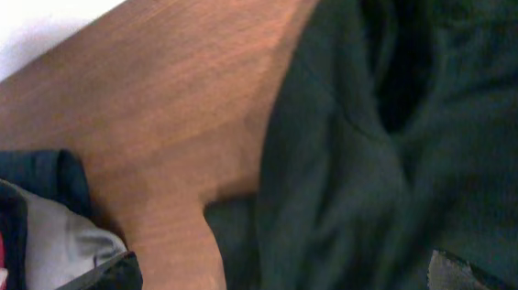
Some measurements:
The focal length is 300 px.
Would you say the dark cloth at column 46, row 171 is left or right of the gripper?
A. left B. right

A

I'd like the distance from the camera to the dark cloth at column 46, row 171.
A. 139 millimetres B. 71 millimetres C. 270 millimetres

C

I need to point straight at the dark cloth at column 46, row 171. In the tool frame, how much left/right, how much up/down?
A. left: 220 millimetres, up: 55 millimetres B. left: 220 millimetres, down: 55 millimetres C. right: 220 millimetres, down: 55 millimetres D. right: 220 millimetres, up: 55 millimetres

B

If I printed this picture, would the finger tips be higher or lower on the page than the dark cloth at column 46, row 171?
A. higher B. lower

B

